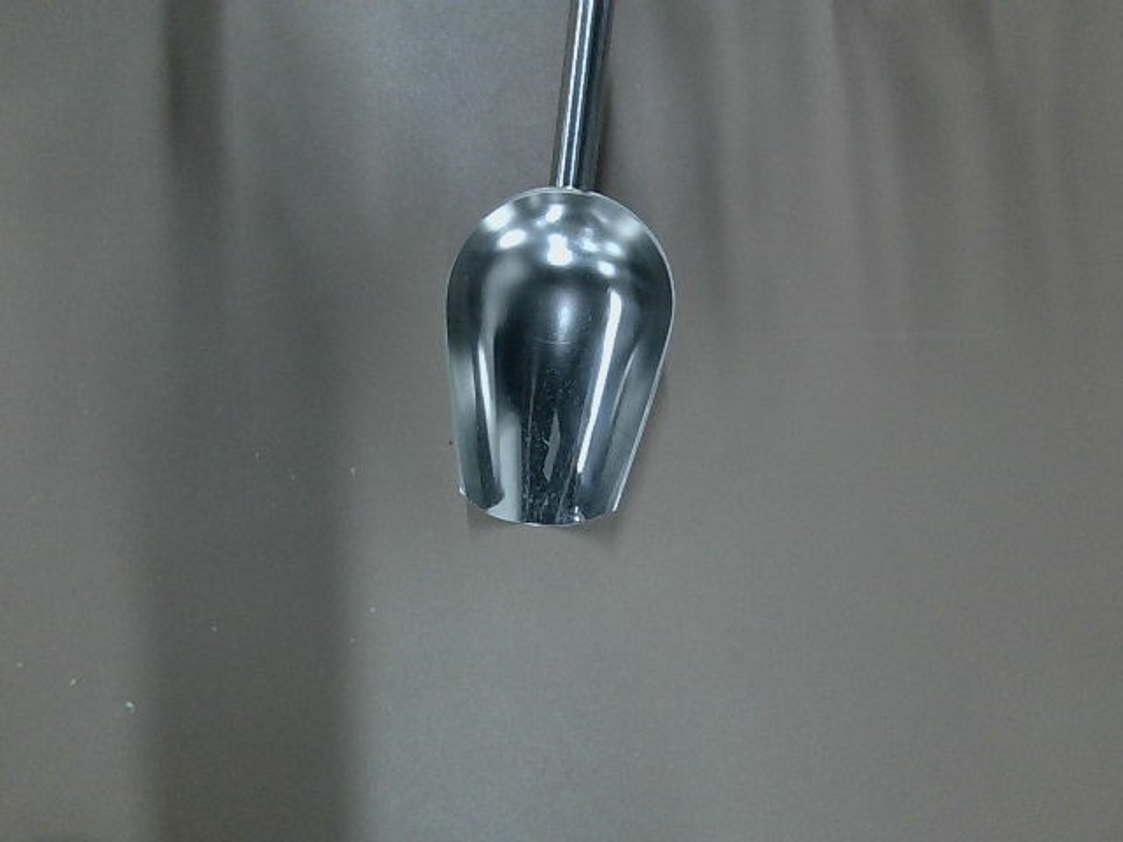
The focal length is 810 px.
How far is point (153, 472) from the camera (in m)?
0.362
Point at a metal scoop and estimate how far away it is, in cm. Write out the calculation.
Position in the image: (558, 285)
Endpoints: (560, 99), (560, 523)
Apparent size = 523 − 99 = 424 px
Actual size ≈ 18.2 cm
Depth = focal length × actual size ÷ apparent size = 810 × 18.2 ÷ 424 = 34.8 cm
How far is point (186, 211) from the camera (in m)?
0.368
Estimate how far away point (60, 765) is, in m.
0.354
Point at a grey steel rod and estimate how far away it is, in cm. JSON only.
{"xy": [574, 83], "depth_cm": 33.5}
